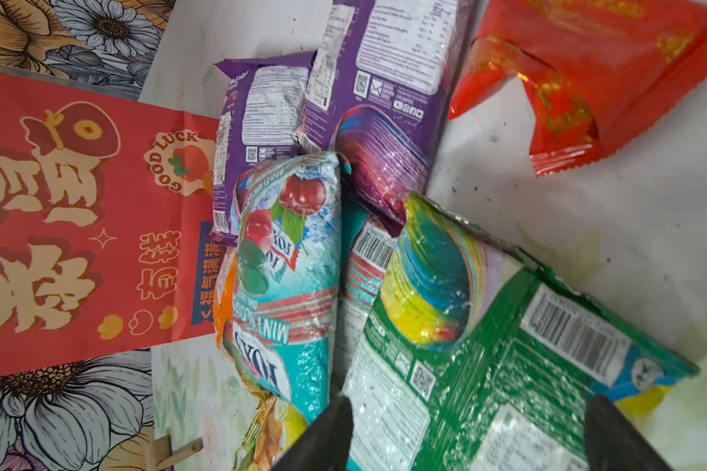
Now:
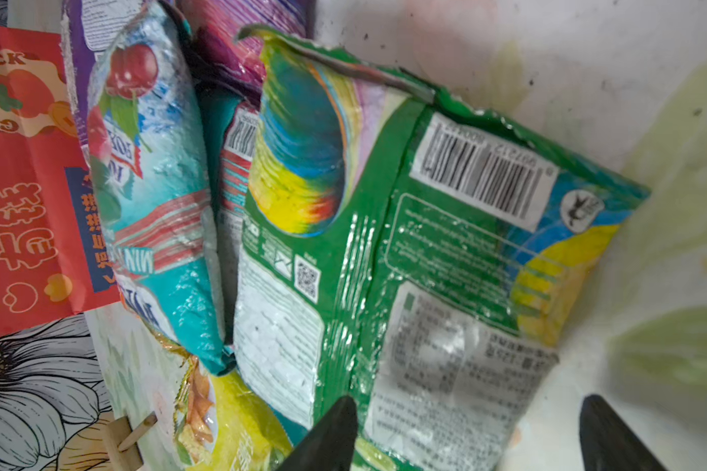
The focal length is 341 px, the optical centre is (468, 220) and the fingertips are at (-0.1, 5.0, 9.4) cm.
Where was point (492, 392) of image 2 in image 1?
out of view
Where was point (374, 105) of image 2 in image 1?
[495, 267]
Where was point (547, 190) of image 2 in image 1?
[622, 357]
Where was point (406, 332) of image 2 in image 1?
[501, 441]
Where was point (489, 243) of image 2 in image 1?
[576, 389]
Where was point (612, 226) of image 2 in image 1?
[667, 386]
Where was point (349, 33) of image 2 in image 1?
[461, 182]
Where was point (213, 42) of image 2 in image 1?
[360, 176]
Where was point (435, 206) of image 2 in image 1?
[537, 353]
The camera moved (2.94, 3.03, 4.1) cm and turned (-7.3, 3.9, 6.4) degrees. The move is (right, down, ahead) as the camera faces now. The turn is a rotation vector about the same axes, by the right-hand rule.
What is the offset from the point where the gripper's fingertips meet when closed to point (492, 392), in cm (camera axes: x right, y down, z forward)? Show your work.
In image 1: out of view, so can't triangulate
Depth ≈ 9.8 cm
Right of the camera ≈ 0.7 cm
Down from the camera ≈ 4.6 cm
From the fingertips = (right, down, depth) - fingertips = (0.7, 4.6, 9.8) - (-0.1, 5.0, 9.4) = (0.8, -0.4, 0.4) cm
Is that point where the fingertips would close? maybe
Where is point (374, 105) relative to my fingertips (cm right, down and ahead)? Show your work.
In image 1: (495, 267)
Lens distortion: small, but non-square pixels can throw off triangulation
Depth ≈ 9.5 cm
Right of the camera ≈ -2.6 cm
Down from the camera ≈ -3.0 cm
From the fingertips = (right, down, depth) - fingertips = (-2.6, -3.0, 9.5) - (-0.1, 5.0, 9.4) = (-2.5, -8.0, 0.1) cm
Is that point where the fingertips would close? no
